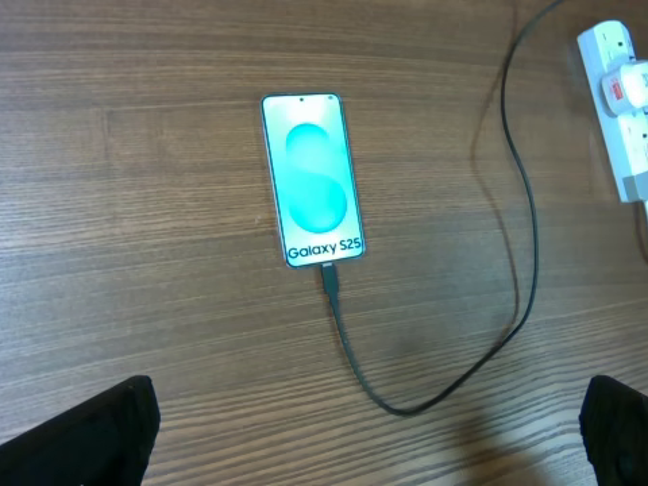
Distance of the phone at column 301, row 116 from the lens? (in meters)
0.373 m
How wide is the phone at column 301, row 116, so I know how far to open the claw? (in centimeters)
6.9 cm
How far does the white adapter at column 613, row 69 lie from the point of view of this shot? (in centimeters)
48.1 cm
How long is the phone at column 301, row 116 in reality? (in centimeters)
14.4 cm
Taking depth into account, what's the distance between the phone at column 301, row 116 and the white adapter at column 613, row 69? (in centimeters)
35.5 cm
